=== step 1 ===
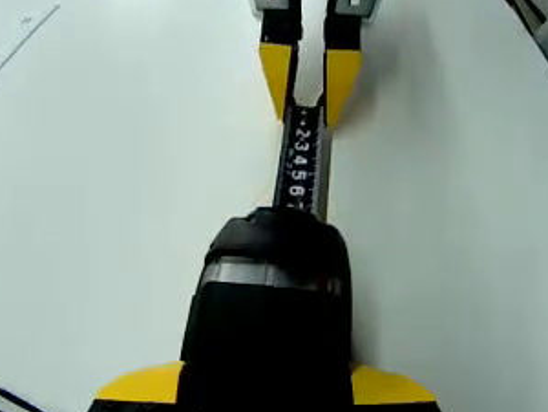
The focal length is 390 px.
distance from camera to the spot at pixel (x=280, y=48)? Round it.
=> Somewhere near 22 cm.
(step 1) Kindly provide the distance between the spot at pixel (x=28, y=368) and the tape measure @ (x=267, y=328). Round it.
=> It's about 16 cm.
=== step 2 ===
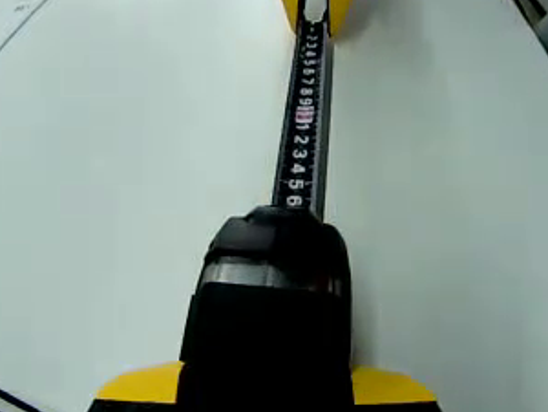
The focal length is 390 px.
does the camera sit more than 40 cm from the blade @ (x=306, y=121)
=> No
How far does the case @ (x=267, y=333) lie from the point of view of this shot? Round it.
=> Approximately 9 cm.
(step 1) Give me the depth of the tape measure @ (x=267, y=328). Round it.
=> It's about 9 cm away.
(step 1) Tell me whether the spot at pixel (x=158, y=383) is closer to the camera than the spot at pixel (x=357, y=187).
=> Yes
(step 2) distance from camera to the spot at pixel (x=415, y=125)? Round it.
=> Maybe 24 cm.
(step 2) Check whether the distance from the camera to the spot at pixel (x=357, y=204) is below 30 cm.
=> Yes
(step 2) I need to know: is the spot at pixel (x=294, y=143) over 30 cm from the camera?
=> No
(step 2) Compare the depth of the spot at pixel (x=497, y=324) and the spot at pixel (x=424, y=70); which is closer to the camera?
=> The spot at pixel (x=497, y=324) is in front.
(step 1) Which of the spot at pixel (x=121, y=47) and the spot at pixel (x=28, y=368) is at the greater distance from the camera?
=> Probably the spot at pixel (x=121, y=47).
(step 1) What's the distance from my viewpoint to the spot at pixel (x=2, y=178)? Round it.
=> Maybe 23 cm.
